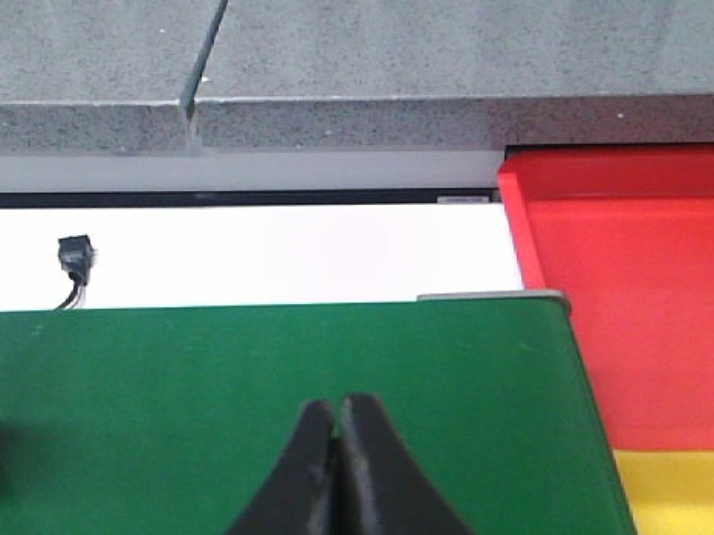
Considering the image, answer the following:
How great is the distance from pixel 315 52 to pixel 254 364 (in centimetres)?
27.5

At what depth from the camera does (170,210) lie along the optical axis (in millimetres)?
562

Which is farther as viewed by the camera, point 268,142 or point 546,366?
point 268,142

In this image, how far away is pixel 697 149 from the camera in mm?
539

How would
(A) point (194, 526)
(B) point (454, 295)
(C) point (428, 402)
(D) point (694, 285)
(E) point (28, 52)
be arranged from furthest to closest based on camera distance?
(E) point (28, 52) > (D) point (694, 285) > (B) point (454, 295) > (C) point (428, 402) > (A) point (194, 526)

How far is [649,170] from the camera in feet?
1.789

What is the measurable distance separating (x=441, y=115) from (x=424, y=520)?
1.468 feet

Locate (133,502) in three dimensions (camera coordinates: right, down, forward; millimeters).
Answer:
(-92, 96, 310)

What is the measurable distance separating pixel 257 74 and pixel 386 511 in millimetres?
475

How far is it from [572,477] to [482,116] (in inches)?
10.49

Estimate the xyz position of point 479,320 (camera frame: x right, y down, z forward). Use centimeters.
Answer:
(6.1, 2.6, 38.0)

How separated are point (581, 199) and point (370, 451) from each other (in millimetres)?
499

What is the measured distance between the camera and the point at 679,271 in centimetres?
50.5

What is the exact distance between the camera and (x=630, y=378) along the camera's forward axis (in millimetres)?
438

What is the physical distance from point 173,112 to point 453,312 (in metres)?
0.241

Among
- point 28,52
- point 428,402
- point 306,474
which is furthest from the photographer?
point 28,52

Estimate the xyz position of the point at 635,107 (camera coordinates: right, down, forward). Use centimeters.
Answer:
(18.3, -10.5, 50.2)

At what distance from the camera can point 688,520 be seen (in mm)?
376

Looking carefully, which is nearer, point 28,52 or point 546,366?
point 546,366

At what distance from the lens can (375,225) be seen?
0.548 metres

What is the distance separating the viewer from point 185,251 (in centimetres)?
52.7

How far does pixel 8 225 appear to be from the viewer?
0.550m

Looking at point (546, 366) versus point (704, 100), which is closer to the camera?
point (546, 366)
